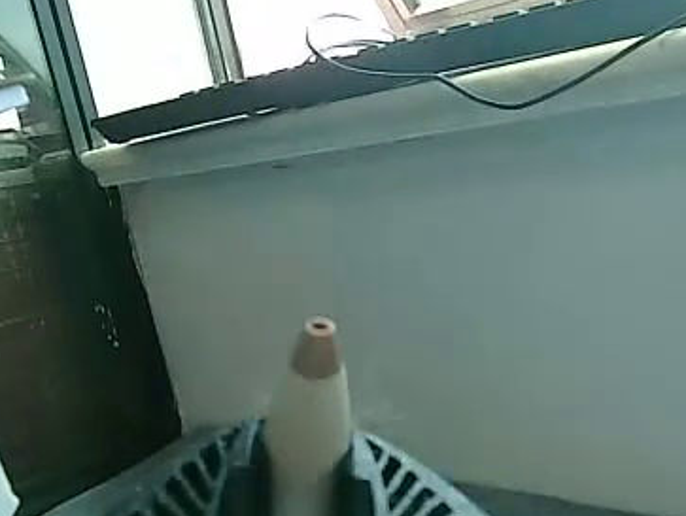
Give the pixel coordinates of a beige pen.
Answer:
[305,378]

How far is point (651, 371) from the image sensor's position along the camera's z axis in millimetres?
466

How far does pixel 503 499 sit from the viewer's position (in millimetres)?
538

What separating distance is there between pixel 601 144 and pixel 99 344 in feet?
1.554

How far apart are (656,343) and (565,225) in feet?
0.263

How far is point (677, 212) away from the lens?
432 mm

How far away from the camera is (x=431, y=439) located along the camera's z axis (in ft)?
1.918

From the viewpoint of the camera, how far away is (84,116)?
0.712 m

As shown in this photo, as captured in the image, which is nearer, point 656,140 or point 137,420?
point 656,140

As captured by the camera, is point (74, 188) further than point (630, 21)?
Yes

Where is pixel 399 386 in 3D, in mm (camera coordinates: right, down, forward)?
(40, 90, 592)

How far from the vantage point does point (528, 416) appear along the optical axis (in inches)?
20.77

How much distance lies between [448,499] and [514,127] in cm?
39.0

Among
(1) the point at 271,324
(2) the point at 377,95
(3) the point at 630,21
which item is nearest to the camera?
(3) the point at 630,21

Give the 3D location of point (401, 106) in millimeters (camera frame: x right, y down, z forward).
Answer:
(34, -87, 492)

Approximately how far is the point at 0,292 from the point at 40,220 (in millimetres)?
66

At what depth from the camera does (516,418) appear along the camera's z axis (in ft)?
1.750

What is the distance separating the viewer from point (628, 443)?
19.10 inches
